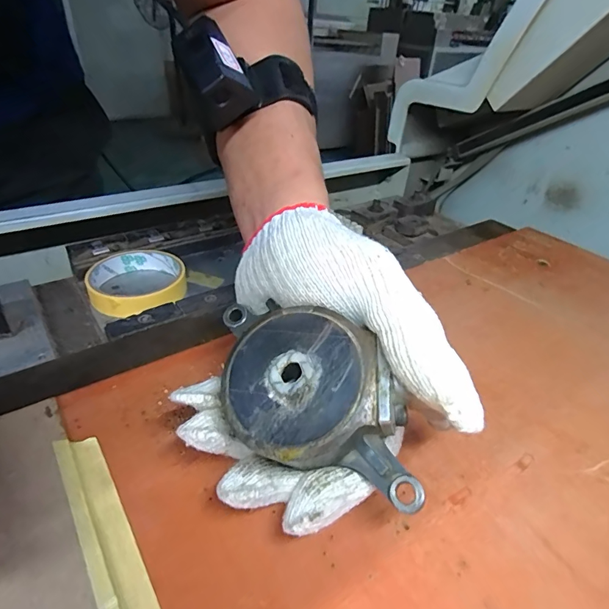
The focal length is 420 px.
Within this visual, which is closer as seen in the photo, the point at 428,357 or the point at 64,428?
the point at 428,357

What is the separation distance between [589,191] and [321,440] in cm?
66.9

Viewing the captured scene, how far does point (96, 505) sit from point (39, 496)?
2.7 centimetres

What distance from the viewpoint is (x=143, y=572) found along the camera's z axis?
0.557 ft

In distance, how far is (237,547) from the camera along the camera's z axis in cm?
18.0

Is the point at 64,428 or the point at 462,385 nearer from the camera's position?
the point at 462,385

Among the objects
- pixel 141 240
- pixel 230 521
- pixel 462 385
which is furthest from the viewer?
pixel 141 240

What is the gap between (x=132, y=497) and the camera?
0.195 m

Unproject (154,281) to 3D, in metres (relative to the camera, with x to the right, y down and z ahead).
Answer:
(-0.152, -0.024, 0.424)

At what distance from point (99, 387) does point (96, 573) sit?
109 mm

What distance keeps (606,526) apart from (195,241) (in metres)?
0.407

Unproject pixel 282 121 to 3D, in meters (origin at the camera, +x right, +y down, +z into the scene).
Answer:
(-0.014, -0.115, 0.264)

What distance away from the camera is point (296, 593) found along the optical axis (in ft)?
0.550

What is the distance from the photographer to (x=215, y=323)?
0.325m

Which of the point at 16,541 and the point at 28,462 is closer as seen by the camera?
the point at 16,541

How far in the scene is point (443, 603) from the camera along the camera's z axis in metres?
0.168

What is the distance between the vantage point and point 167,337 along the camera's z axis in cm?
30.6

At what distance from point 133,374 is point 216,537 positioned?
0.389ft

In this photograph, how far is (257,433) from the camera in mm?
168

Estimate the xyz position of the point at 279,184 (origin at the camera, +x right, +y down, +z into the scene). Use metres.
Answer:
(-0.014, -0.069, 0.240)

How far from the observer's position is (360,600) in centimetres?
16.7

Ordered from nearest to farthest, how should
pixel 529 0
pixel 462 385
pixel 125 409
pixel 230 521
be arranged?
pixel 462 385 → pixel 230 521 → pixel 125 409 → pixel 529 0

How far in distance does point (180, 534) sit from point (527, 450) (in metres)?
0.185
